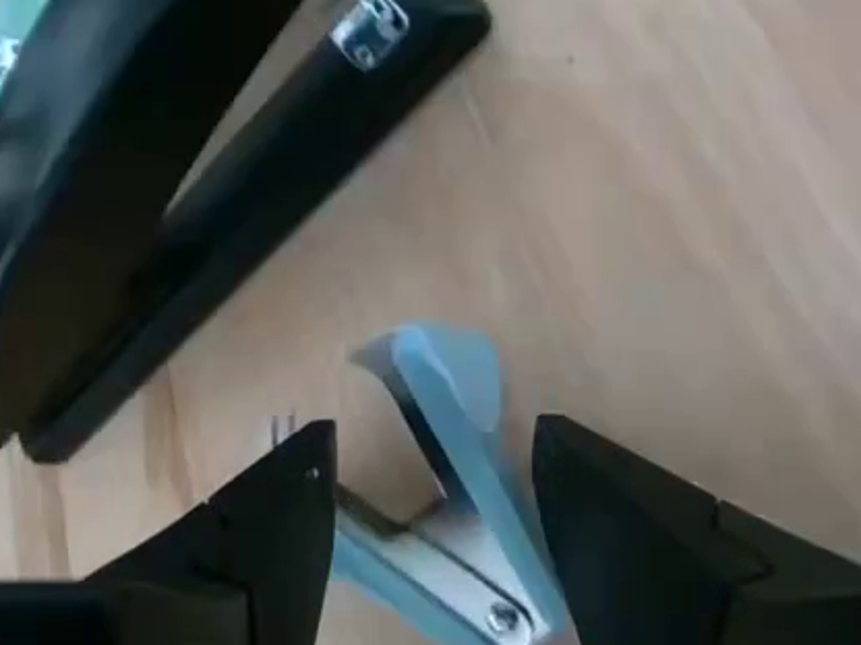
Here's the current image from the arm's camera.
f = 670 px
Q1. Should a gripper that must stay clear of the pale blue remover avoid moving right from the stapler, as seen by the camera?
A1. yes

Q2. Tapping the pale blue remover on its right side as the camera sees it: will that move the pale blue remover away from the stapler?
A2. no

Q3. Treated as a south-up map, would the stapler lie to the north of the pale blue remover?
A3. no

